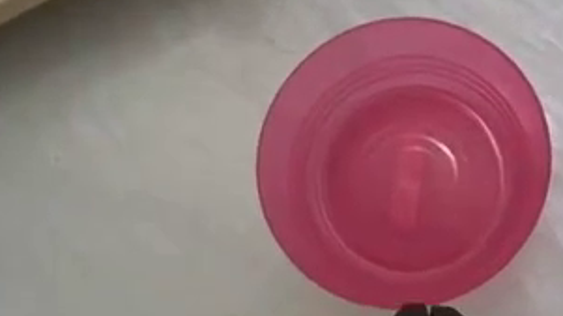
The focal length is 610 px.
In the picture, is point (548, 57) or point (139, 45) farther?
point (139, 45)

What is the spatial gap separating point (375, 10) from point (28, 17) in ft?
0.672

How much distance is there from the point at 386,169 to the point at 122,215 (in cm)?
14.6

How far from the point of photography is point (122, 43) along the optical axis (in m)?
0.362

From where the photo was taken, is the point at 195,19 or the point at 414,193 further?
the point at 195,19

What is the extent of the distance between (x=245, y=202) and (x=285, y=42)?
0.289 ft

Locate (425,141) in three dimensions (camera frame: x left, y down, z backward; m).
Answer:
(-0.072, -0.008, -0.294)

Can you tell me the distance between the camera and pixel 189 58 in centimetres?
34.7

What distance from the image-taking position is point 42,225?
35.4 cm

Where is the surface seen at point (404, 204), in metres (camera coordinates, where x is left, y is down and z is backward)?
(-0.061, 0.023, -0.291)

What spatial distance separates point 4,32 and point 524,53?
0.976 ft

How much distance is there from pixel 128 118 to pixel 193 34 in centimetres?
5.9

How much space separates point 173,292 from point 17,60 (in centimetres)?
16.8

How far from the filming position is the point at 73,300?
1.110ft

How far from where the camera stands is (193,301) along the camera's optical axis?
31.7 centimetres

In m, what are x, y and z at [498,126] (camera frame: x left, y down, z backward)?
(-0.104, -0.016, -0.280)

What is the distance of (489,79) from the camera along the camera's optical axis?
11.16 inches

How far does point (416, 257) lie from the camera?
282mm

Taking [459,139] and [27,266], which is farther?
[27,266]

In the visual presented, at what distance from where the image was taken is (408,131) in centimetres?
29.8

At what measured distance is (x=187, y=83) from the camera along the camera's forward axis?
0.344 m
